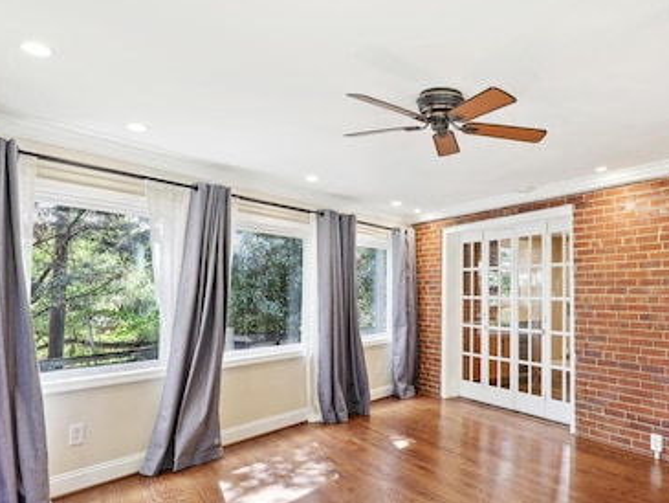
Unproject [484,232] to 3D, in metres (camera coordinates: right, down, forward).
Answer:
(1.71, -0.21, 5.00)

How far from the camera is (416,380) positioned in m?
5.43

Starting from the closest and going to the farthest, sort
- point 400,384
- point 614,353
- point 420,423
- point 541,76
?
point 541,76
point 614,353
point 420,423
point 400,384

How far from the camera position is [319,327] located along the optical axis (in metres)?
4.49

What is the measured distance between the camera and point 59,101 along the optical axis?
2831 mm

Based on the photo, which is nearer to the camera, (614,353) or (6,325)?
(6,325)

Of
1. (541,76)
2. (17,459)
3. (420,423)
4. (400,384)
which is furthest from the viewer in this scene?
(400,384)

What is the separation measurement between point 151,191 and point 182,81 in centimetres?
127

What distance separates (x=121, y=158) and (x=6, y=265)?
40.4 inches

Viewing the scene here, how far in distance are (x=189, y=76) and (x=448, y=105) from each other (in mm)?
1222

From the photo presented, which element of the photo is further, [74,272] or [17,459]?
[74,272]

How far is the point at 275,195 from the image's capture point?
4.39 m

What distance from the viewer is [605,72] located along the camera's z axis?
79.4 inches

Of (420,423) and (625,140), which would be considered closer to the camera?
(625,140)

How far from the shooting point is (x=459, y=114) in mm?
2138

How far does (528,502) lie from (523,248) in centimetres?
269

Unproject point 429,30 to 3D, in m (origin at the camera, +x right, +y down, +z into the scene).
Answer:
(0.39, -0.84, 1.85)

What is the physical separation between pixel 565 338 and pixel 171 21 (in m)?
3.83

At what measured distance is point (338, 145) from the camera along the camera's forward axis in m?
3.23

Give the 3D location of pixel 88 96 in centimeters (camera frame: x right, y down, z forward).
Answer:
(-121, -76, 274)

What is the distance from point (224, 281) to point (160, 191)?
0.76 m

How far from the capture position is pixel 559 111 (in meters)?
2.45

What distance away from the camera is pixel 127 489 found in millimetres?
3119
